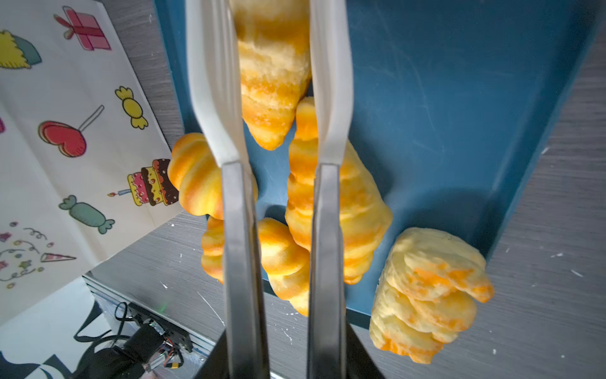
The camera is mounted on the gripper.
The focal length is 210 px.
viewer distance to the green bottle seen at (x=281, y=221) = no green bottle in this image
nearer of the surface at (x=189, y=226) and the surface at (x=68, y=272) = the surface at (x=68, y=272)
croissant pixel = (x=272, y=92)
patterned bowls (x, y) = not in the image
